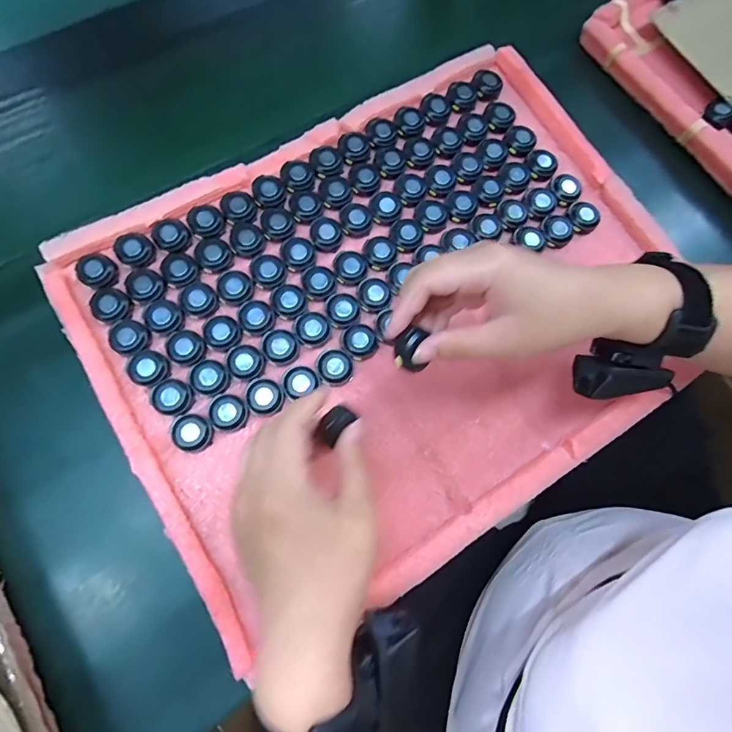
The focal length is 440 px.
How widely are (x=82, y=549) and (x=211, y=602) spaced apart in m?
0.11

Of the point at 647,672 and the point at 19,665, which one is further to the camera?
the point at 19,665

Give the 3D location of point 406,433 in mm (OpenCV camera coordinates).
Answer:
(33, 55, 358)

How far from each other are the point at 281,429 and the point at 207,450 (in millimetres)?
146

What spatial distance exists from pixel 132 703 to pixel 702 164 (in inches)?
27.40

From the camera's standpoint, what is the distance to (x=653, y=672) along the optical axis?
226mm

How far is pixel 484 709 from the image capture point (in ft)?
1.20

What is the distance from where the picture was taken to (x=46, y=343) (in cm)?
36.4

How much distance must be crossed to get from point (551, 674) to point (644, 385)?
0.20 meters

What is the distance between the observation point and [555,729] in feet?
0.78

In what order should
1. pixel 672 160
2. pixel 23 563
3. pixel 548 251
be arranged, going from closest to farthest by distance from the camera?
pixel 23 563 < pixel 548 251 < pixel 672 160

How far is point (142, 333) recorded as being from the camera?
35.2 centimetres

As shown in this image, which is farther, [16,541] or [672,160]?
[672,160]

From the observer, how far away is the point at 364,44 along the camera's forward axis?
2.852ft

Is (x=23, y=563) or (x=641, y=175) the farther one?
(x=641, y=175)

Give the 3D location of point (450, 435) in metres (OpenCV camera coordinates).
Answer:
(0.069, 0.057, 0.359)

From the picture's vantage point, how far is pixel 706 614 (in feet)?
0.77

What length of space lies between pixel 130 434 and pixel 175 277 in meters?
0.13

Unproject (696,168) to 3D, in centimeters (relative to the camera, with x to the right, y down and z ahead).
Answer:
(34.4, -20.6, 45.5)

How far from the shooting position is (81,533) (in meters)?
0.34

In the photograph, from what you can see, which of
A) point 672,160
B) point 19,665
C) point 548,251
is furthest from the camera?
point 672,160

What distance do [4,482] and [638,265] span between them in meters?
0.48

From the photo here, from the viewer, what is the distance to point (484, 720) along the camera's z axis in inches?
14.32
